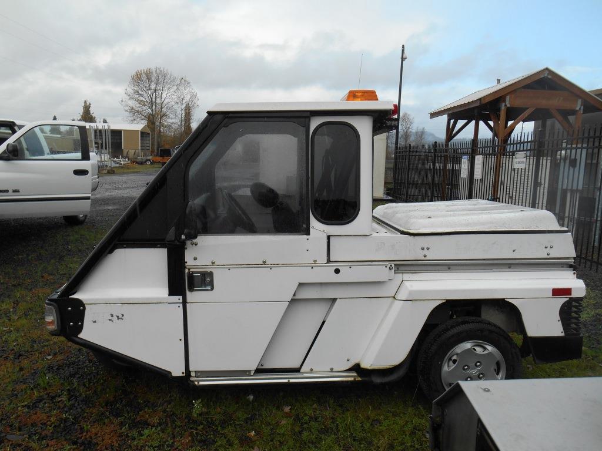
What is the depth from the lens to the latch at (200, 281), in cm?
254.8
